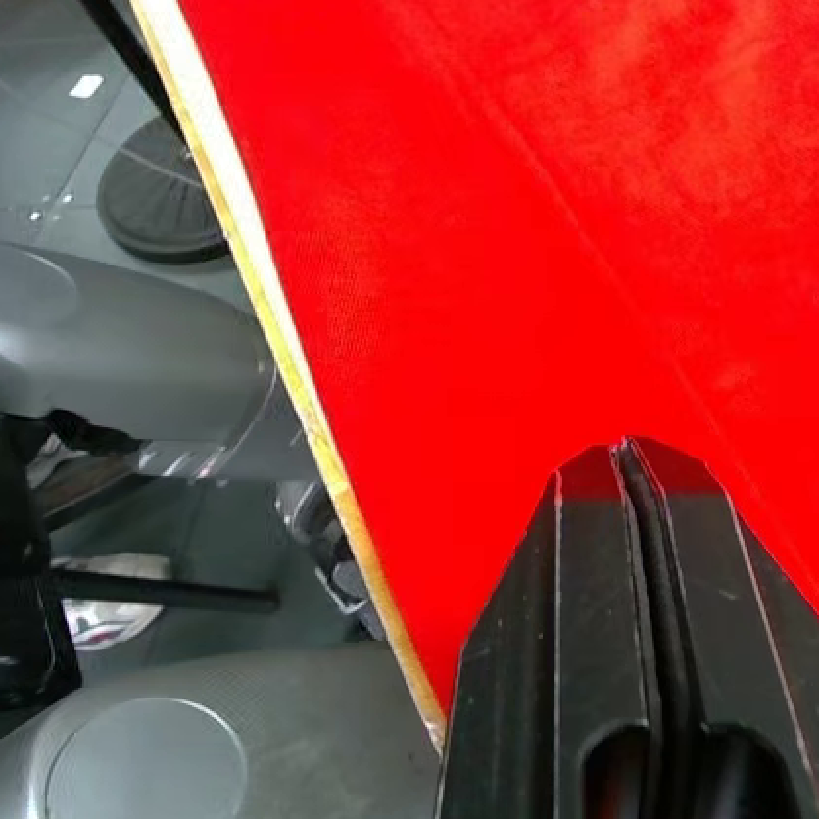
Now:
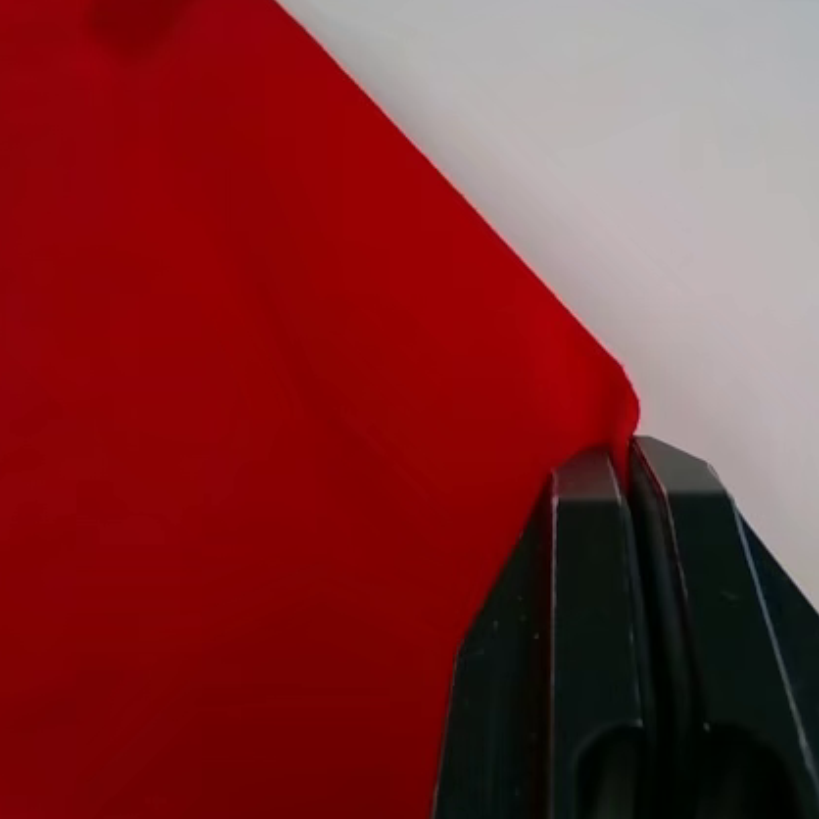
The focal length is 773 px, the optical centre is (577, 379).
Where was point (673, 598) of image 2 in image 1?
on the gripper
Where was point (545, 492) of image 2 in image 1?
on the gripper
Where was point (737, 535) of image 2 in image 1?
on the gripper
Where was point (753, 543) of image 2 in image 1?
on the gripper
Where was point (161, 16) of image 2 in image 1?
out of view
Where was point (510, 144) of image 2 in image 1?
out of view
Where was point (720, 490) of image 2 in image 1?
on the gripper
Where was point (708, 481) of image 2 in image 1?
on the gripper
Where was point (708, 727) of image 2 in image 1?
on the gripper
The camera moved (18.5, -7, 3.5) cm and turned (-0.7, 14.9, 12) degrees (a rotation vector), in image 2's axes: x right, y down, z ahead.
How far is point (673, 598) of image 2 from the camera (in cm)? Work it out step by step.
Same point in image 1: it moves with the camera, so can't triangulate
Depth ≈ 6.4 cm
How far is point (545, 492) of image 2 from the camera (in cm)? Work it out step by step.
Same point in image 1: it moves with the camera, so can't triangulate
Depth ≈ 8.1 cm
